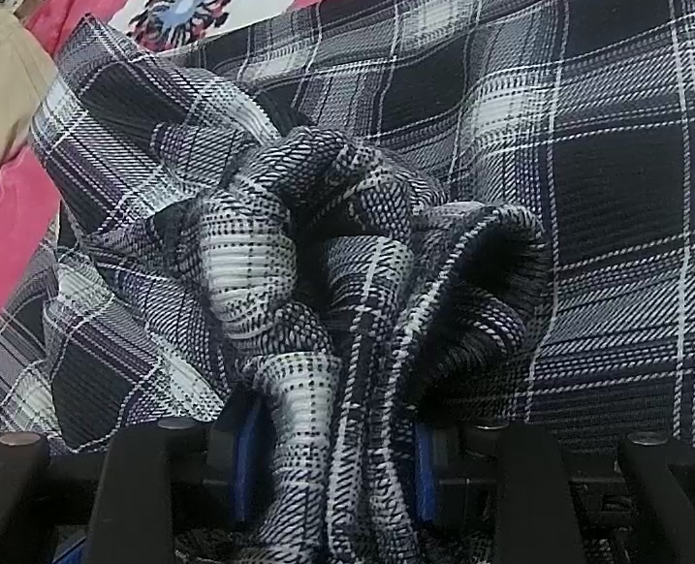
<question>How far off is pixel [436, 15] from whoever took this picture, in m? No need to be exact.</question>
<answer>0.21 m from the camera.</answer>
<question>How far apart, point to point, are pixel [105, 70] and pixel [129, 384], in m? No need to be exact.</question>
<answer>My estimate is 0.08 m.</answer>
<question>Guess how far pixel [421, 30] is from the lens. Answer in m. No need to be exact.</question>
<answer>About 0.21 m.</answer>
<question>depth from camera for pixel [320, 510]
Answer in m. No need to be exact.</question>
<answer>Estimated at 0.10 m.</answer>
<question>Has pixel [630, 46] got more than 0.07 m of space between it and the camera?</question>
<answer>Yes</answer>
